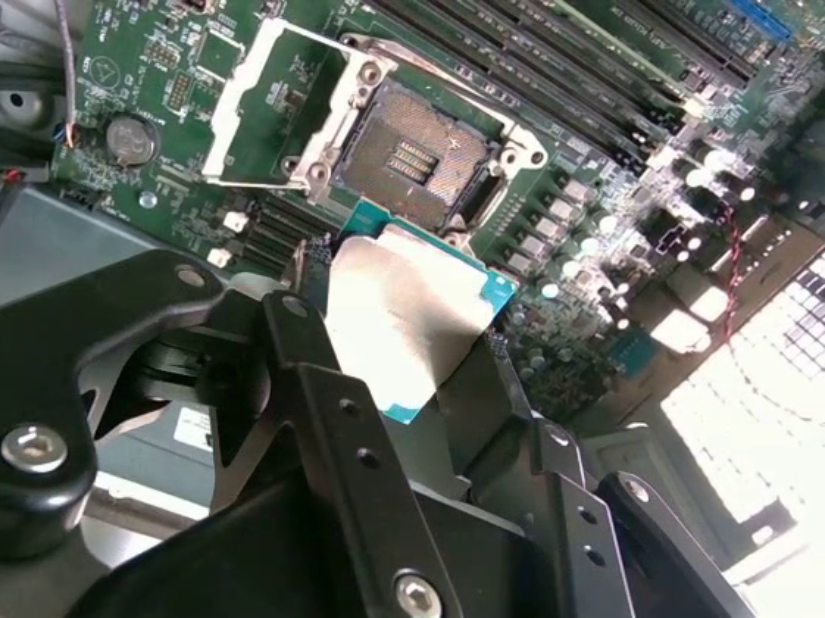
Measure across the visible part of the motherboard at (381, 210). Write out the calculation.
True size ≈ 28.9 cm
Endpoints: (99, 210), (736, 210)
Apparent size = 736 − 99 = 637 px
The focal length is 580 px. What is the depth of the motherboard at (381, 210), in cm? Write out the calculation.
Distance = focal length × true size / apparent size = 580 × 28.9 / 637 = 26.3 cm
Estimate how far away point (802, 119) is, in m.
0.248
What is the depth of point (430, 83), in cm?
24.0
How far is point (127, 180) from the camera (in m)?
0.266
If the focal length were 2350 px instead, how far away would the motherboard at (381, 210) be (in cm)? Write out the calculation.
Distance = focal length × true size / apparent size = 2350 × 28.9 / 637 = 106.6 cm
